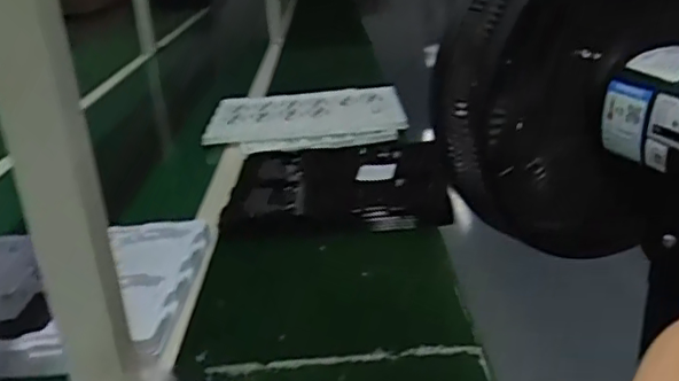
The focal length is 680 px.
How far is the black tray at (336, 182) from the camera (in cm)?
107.7
